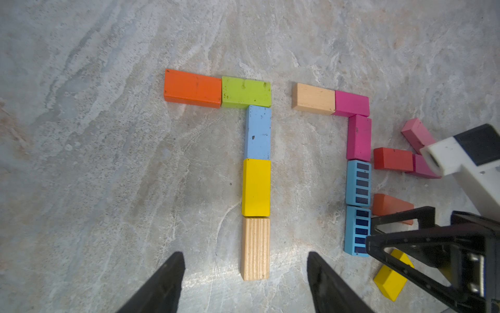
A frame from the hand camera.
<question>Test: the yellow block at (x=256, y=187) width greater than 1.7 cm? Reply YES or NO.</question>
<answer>YES</answer>
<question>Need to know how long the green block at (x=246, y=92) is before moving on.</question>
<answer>about 6 cm</answer>
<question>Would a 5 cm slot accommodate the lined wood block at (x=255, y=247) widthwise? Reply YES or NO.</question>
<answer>YES</answer>
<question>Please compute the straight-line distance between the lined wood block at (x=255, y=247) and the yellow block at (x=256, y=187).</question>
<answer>about 6 cm</answer>
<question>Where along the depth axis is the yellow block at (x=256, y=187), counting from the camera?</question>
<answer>about 20 cm</answer>
